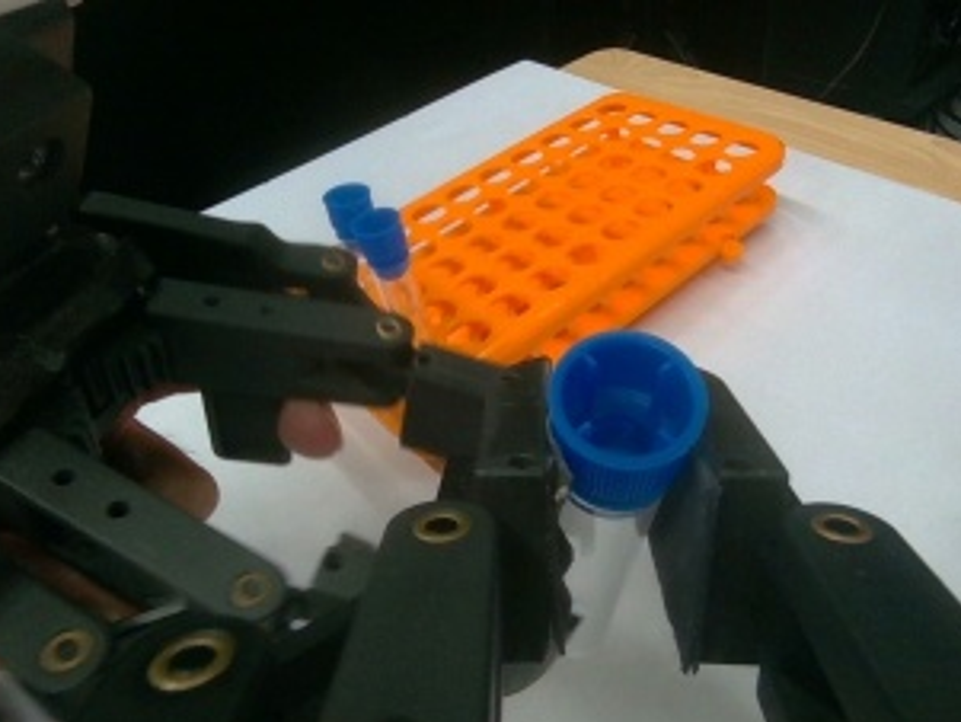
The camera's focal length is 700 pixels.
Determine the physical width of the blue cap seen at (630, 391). 1.8cm.
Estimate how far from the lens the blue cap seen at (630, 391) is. 8.5cm.
